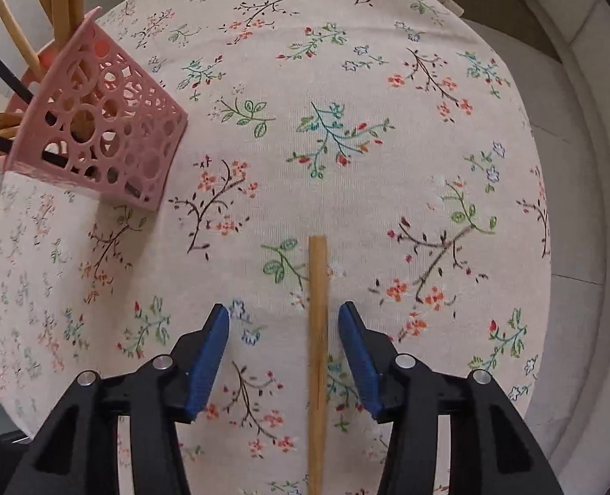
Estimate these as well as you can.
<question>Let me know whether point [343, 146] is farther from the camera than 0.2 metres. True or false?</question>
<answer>false</answer>
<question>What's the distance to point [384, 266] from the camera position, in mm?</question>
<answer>roughly 121 millimetres</answer>
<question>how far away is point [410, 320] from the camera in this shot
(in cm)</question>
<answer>roughly 11.7 centimetres</answer>
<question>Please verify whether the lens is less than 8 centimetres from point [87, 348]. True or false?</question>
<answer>false</answer>
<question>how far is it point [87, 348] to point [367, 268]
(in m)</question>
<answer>roughly 0.199 metres</answer>
